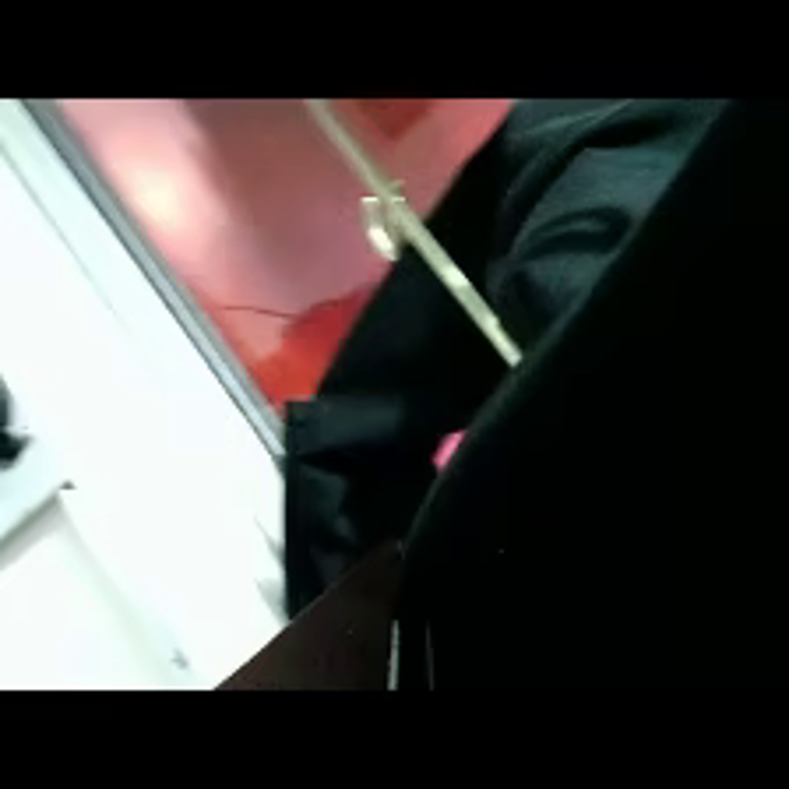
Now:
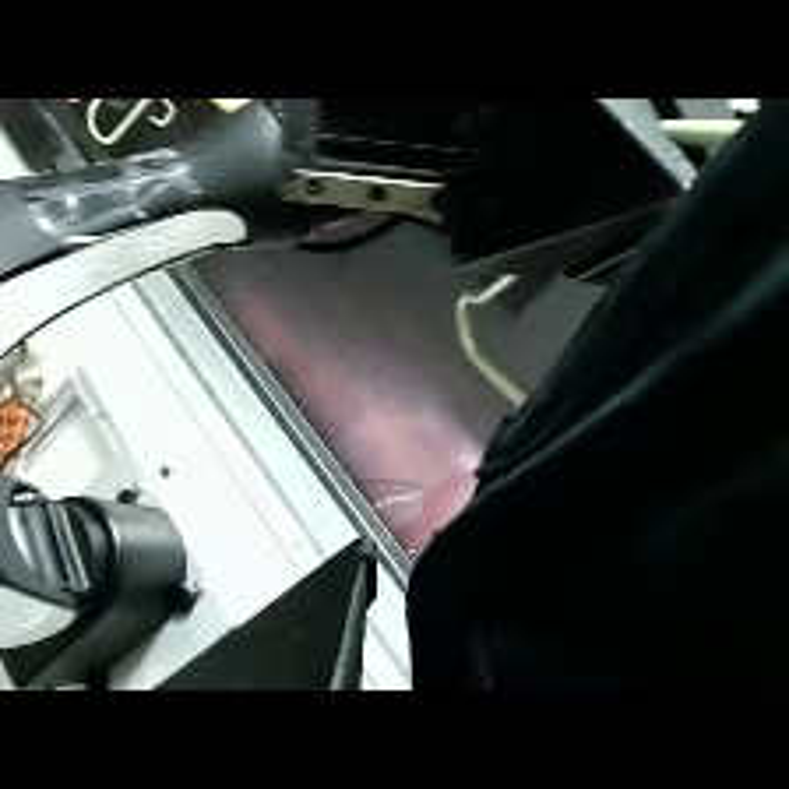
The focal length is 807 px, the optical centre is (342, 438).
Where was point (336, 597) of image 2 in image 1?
on the gripper
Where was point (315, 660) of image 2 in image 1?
on the gripper
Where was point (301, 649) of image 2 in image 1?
on the gripper
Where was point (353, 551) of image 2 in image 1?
on the gripper
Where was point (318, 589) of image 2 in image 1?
on the gripper
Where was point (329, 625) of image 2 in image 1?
on the gripper
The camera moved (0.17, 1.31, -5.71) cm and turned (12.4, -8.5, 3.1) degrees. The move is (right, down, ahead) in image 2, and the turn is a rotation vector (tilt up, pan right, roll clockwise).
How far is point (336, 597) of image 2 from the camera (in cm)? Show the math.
Match in image 1: it moves with the camera, so can't triangulate
Depth ~ 13.2 cm
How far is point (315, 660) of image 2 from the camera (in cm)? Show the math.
Match in image 1: it moves with the camera, so can't triangulate
Depth ~ 11.0 cm
